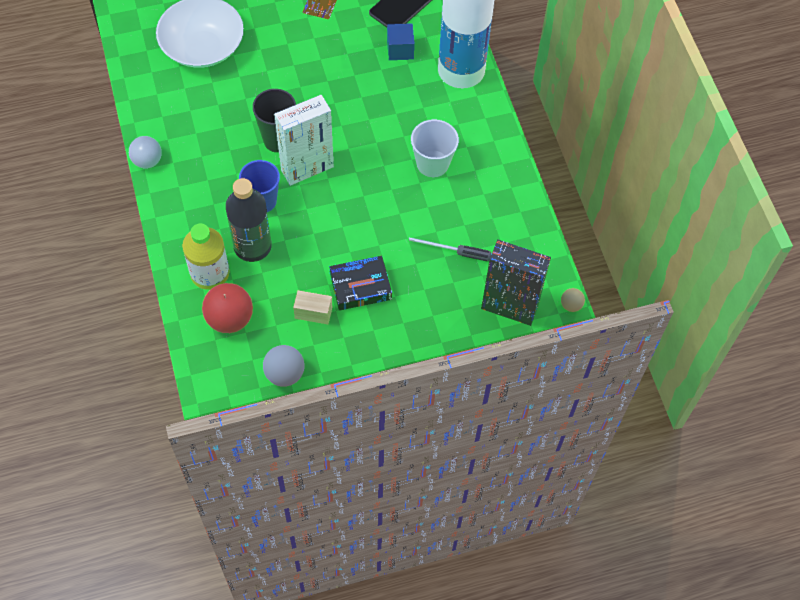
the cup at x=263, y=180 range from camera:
2.18 metres
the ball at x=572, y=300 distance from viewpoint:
2.08 metres
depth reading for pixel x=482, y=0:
2.11 metres
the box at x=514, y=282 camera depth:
1.99 metres
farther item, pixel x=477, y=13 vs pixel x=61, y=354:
pixel x=61, y=354
